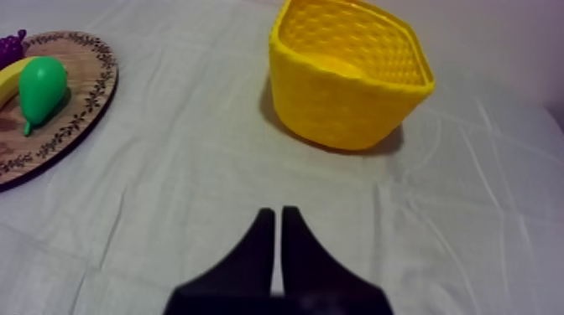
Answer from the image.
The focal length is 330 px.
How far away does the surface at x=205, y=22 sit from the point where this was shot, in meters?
About 0.497 m.
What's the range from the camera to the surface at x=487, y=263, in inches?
I'd estimate 12.2 in.
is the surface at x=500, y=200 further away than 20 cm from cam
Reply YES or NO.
YES
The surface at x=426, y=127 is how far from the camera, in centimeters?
Maybe 44.0 cm.
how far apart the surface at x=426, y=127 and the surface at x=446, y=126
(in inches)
Roughly 1.8 in.
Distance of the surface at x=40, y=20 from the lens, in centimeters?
Depth: 43.0 cm.
